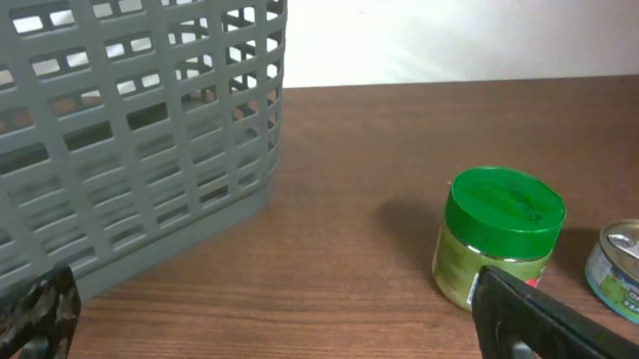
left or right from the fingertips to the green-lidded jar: right
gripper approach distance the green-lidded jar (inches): 4.8
